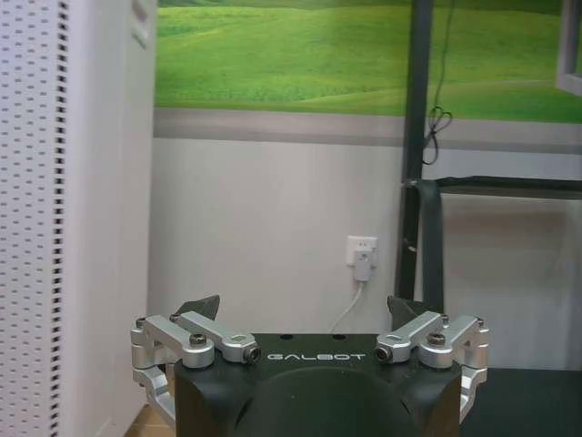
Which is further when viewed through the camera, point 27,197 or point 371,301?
point 371,301

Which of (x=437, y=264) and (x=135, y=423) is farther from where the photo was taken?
(x=135, y=423)

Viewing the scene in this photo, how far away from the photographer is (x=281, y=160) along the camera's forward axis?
102.2cm

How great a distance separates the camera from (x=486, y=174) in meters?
1.014

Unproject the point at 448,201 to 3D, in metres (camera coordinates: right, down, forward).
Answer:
(0.468, -0.056, 1.019)

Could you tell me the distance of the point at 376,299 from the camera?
3.387 feet

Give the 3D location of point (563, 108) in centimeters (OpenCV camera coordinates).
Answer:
(78.8, -31.9, 100.1)

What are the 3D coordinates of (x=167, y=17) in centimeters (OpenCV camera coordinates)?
(-33.6, -58.0, 100.8)

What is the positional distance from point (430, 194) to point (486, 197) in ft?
1.176

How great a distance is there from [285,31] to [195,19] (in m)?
0.256

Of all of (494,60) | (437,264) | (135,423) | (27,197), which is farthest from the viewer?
(494,60)

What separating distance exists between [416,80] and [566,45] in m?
0.511

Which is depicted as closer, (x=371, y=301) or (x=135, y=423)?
(x=135, y=423)

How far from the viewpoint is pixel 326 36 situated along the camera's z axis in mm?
1005

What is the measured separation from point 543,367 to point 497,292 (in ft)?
0.856

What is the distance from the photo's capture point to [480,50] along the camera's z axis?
39.30 inches

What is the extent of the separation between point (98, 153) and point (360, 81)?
2.433 feet

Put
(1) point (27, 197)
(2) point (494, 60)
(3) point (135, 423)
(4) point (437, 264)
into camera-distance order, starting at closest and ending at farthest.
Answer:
(1) point (27, 197) → (4) point (437, 264) → (3) point (135, 423) → (2) point (494, 60)

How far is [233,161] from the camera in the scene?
1025mm

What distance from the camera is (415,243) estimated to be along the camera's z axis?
873 mm

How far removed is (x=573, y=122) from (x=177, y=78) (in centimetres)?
113.4

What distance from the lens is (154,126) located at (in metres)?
1.017

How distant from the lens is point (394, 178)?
1018 millimetres
